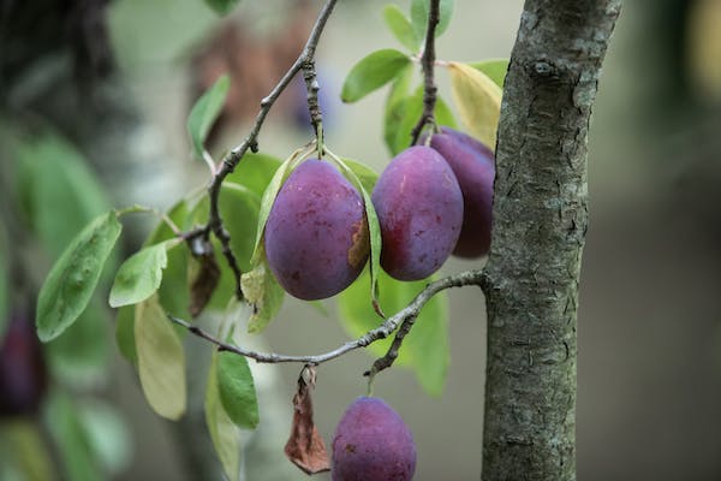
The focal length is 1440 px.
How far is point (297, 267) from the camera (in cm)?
51.6
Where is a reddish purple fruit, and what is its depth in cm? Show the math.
Pixel: (316, 232)
Edge pixels: (314, 298), (320, 160)
Size in pixels = √((320 − 314)² + (298 − 160)²) = 138 px
Real size ≈ 5.0 cm
Distance from the camera = focal length × real size / size in pixels = 1440 × 5.0 / 138 = 52.2 cm
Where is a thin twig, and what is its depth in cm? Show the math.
Pixel: (357, 343)
Edge pixels: (191, 333), (477, 283)
Size in pixels = √((477 − 191)² + (333 − 283)²) = 290 px
Real size ≈ 10.6 cm
Distance from the camera = focal length × real size / size in pixels = 1440 × 10.6 / 290 = 52.6 cm
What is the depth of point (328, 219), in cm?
51.5
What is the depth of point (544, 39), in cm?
51.7
